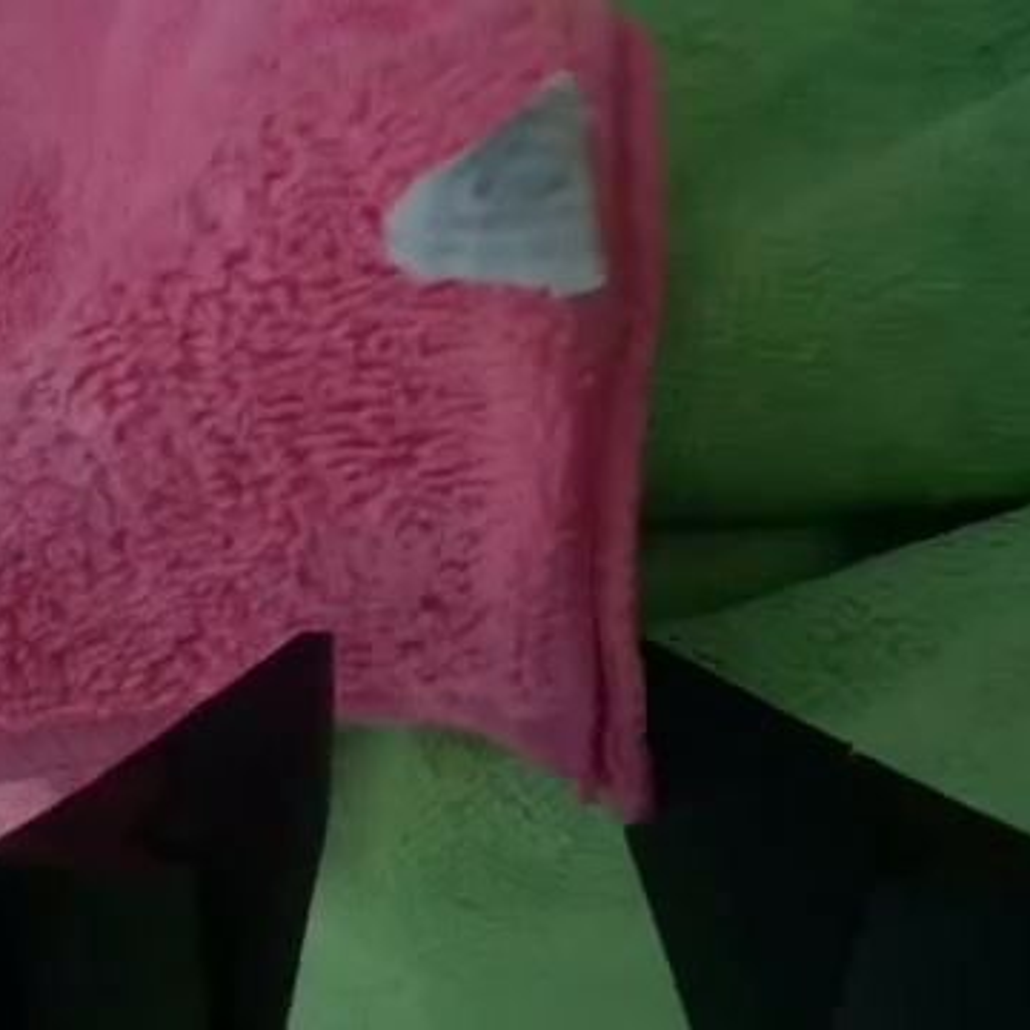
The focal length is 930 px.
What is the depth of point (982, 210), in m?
0.097
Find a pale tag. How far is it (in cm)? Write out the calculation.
Pixel: (507, 198)
Endpoints: (392, 205), (591, 181)
Size in pixels = sqrt((591 - 392)**2 + (205 - 181)**2) = 200 px
Actual size ~ 2.2 cm
Distance from the camera = focal length * actual size / size in pixels = 930 * 2.2 / 200 = 10.2 cm
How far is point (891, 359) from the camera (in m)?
0.103
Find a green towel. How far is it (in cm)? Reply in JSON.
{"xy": [968, 316], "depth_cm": 9.9}
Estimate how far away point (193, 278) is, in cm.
11.7
